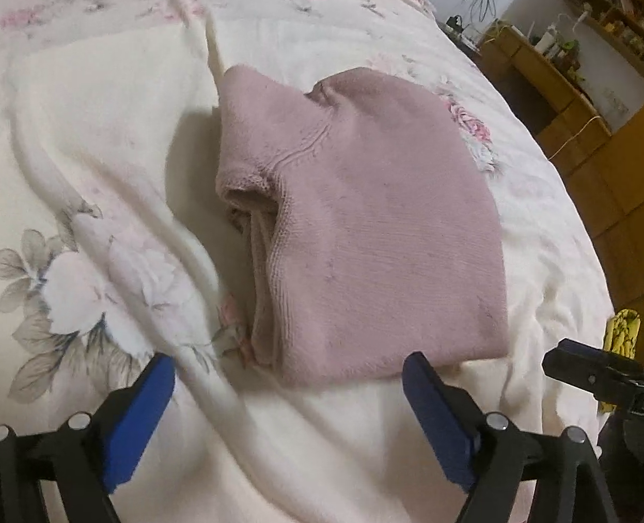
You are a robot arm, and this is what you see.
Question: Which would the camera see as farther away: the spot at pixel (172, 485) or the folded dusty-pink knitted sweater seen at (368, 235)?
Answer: The folded dusty-pink knitted sweater seen at (368, 235).

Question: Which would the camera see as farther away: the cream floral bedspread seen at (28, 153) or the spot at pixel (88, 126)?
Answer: The spot at pixel (88, 126).

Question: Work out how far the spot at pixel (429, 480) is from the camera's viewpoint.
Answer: About 19.3 cm.

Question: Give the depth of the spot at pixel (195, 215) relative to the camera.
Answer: About 20.4 cm.

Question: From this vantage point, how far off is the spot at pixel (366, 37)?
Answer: About 52.9 cm.

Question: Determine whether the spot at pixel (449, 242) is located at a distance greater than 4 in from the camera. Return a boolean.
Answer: True

